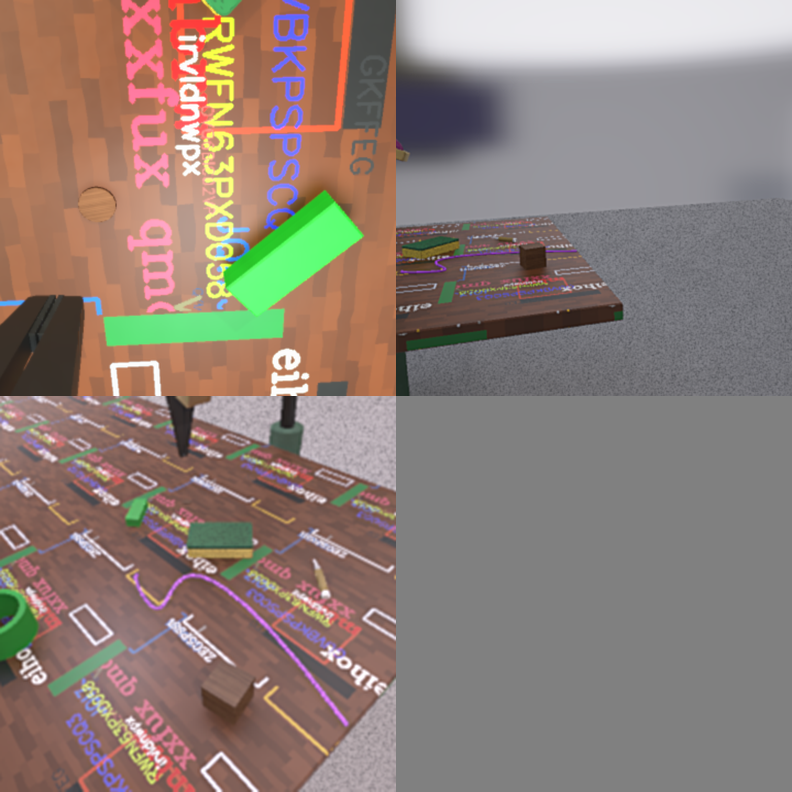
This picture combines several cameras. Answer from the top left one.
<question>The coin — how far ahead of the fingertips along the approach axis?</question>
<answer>Approximately 10.2 centimeters</answer>
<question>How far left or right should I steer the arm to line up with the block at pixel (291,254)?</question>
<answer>9.3 centimeters right</answer>
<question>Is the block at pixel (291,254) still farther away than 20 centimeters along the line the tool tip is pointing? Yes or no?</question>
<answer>No</answer>
